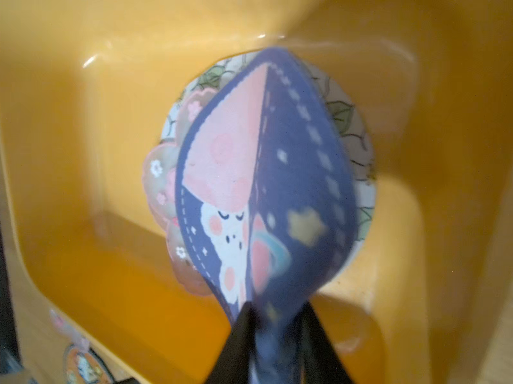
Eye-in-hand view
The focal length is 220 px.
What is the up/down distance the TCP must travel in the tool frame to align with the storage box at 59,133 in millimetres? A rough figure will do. 39 up
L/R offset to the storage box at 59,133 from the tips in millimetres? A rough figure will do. 216 left
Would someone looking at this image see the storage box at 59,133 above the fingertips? yes
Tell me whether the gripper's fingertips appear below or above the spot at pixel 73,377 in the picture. above
